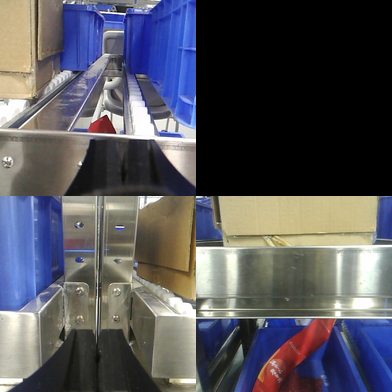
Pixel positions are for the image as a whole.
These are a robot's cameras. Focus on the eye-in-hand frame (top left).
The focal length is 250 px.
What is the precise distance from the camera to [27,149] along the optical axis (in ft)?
0.696

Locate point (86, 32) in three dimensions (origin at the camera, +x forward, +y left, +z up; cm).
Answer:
(67.4, 3.0, 17.7)

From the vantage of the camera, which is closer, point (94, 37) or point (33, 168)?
point (33, 168)

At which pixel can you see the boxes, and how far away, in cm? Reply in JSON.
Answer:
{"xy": [1, 33], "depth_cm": 34.9}

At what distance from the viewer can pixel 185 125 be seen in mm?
263

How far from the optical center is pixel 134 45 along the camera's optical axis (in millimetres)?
677

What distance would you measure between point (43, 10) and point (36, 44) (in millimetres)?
57

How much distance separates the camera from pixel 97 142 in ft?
0.347

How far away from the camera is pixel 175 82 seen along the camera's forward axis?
0.976 ft

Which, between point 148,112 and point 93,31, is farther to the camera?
point 93,31

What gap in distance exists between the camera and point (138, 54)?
0.683 metres

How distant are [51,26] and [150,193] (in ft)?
1.404

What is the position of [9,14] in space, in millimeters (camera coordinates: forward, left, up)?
(344, 116, 111)

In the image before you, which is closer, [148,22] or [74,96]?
[74,96]

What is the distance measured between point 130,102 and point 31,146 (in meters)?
0.215

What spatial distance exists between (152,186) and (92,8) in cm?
62.2

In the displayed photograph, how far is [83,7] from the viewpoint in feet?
2.103

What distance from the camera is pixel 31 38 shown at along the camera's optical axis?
36.0cm
